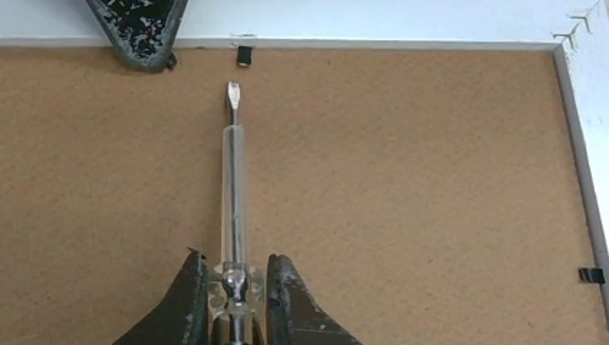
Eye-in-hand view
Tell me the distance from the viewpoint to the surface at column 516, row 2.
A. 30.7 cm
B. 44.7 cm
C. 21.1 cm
C

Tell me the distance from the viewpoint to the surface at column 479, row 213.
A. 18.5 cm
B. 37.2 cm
A

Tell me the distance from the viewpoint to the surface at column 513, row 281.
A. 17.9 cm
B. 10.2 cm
A

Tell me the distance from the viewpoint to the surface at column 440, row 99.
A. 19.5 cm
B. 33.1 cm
A

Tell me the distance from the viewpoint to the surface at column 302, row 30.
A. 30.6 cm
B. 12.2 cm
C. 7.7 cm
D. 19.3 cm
D

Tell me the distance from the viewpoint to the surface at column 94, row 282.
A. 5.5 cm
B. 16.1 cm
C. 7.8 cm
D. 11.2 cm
B

